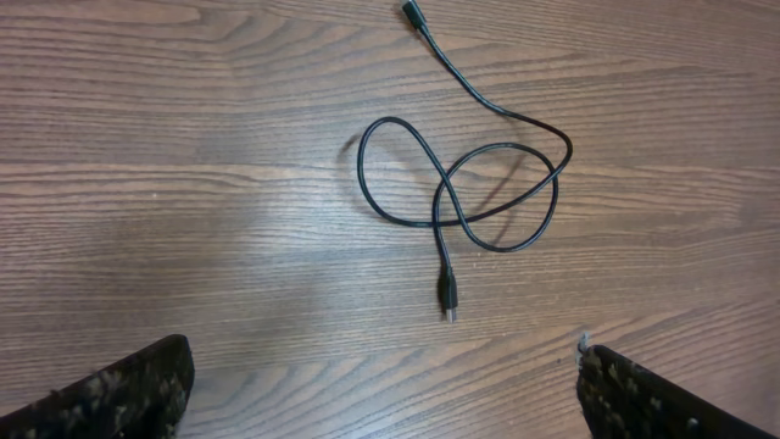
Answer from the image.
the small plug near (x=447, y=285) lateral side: right
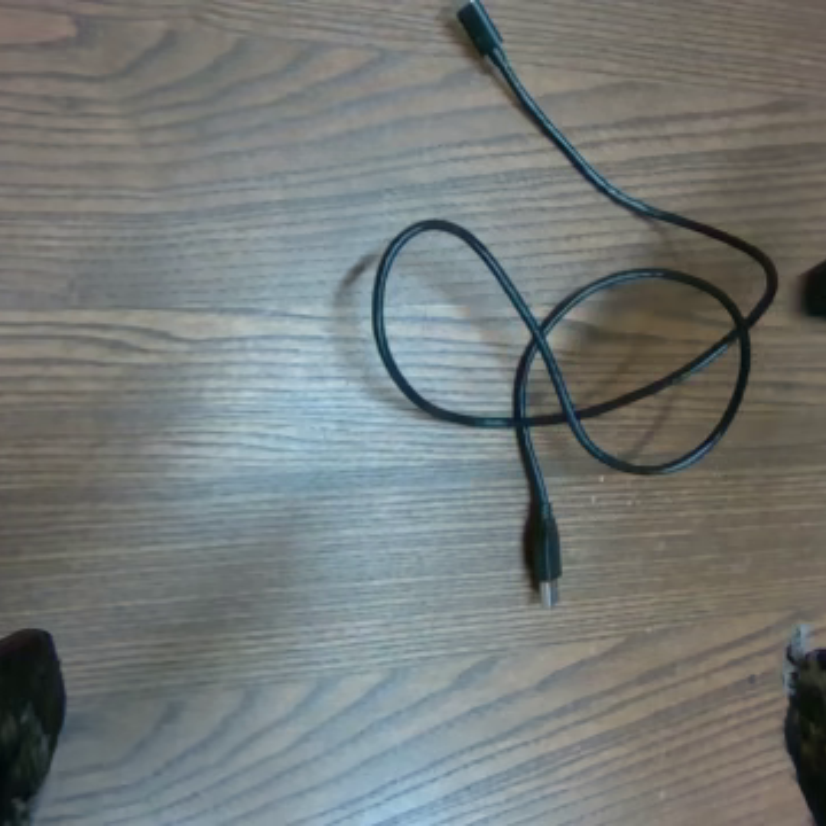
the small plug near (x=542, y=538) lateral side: right
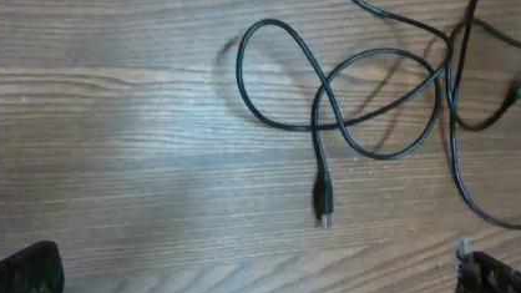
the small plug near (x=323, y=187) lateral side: right
